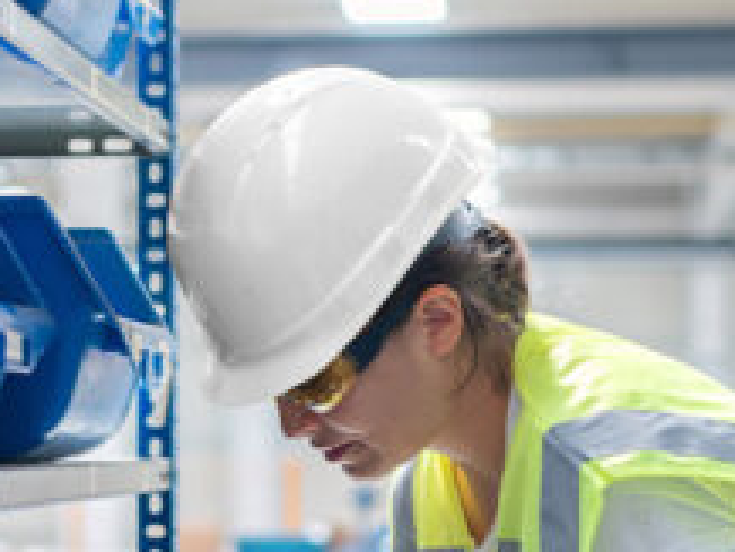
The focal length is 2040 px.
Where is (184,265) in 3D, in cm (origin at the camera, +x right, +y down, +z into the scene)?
(-19, -1, 215)

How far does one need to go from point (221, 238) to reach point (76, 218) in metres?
12.5

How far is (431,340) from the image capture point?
2.03 meters

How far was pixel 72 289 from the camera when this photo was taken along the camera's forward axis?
94.0 inches

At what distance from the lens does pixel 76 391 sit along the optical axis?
2355 millimetres

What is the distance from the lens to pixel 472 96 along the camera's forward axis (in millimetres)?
14305

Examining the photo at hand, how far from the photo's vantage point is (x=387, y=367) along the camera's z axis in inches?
80.1

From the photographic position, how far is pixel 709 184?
1930cm

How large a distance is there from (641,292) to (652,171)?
9.99 feet

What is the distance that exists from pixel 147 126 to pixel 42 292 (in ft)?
1.82

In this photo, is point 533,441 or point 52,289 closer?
point 533,441

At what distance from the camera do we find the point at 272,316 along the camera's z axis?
204 centimetres

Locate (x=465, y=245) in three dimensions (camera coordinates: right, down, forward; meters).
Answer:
(0.10, -0.03, 2.09)

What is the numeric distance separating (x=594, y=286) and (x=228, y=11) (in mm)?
8684

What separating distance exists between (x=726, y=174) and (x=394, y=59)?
386 inches

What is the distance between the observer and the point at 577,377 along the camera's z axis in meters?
1.96

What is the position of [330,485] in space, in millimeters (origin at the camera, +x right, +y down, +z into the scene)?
(-359, 2015, 19524)

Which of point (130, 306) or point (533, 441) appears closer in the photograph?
point (533, 441)

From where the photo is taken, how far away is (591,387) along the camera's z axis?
1929mm

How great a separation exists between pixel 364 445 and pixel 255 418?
1554 cm
